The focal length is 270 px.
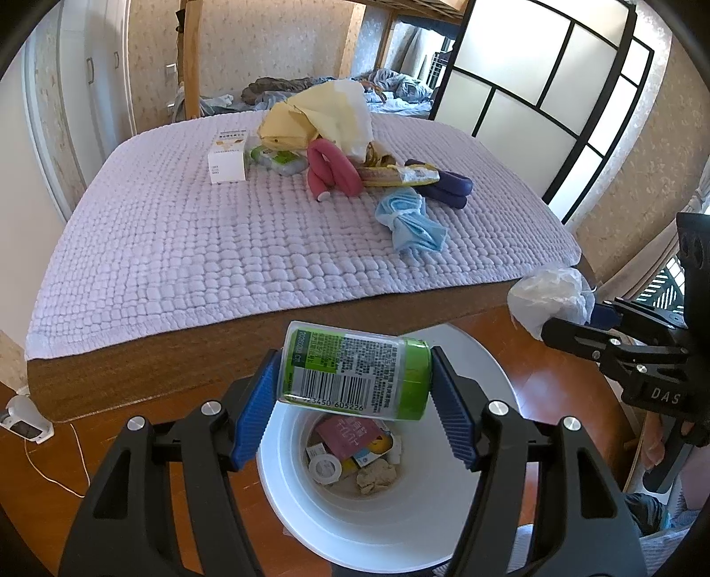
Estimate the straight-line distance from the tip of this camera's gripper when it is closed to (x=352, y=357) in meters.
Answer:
0.021

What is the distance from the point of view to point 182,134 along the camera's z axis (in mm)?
314

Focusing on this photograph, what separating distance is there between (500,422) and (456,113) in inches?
57.04

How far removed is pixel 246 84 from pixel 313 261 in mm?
2734

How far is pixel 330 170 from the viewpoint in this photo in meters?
0.246

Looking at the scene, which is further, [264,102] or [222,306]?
[264,102]

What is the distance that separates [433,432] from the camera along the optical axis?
16.40 inches

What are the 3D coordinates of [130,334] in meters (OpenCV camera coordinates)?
(-0.155, 0.031, 0.143)

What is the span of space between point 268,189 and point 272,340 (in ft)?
0.521

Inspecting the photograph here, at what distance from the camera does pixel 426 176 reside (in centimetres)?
23.2

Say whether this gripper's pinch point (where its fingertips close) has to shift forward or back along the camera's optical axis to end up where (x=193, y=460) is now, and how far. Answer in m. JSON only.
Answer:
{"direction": "back", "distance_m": 0.079}

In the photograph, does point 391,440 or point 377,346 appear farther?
point 391,440

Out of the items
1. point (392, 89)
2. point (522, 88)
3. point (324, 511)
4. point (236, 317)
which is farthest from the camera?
point (392, 89)

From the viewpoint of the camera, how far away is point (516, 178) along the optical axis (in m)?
0.411

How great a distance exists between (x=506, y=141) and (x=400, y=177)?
120.6 cm

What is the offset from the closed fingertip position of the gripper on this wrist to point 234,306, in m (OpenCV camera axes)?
(-0.080, -0.024, 0.043)

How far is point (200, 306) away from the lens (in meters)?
0.168

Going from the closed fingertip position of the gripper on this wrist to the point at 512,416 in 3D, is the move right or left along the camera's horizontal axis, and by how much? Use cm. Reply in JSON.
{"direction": "right", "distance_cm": 5.0}

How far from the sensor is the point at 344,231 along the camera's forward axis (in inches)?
9.15

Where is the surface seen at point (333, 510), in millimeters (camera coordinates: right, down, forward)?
(-25, 284, 269)

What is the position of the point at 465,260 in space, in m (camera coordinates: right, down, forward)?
(0.106, -0.028, 0.240)

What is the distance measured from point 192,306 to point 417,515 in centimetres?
37.7

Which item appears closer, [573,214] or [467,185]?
[467,185]

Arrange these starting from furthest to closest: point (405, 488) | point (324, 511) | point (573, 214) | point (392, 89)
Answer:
point (392, 89) > point (573, 214) > point (405, 488) > point (324, 511)

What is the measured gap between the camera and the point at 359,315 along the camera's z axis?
7.59 inches

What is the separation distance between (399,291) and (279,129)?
184 mm

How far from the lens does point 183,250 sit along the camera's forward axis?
191mm
